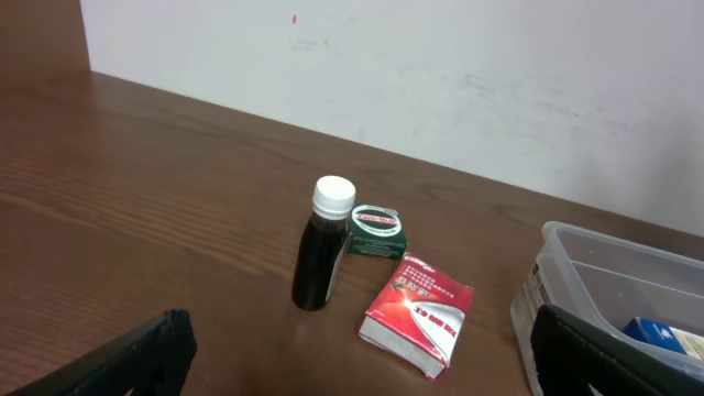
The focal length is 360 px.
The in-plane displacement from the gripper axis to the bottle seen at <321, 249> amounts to 1.0 in left and 3.1 in down.
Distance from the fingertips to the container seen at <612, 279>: 13.2 in.
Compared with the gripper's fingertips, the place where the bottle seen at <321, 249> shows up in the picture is higher.
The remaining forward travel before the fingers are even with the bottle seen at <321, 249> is 6.0 in.
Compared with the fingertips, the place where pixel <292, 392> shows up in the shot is lower.
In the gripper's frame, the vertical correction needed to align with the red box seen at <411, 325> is 5.2 in down.
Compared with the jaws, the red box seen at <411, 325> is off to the right.
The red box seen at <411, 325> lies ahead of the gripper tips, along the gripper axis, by 5.1 in.
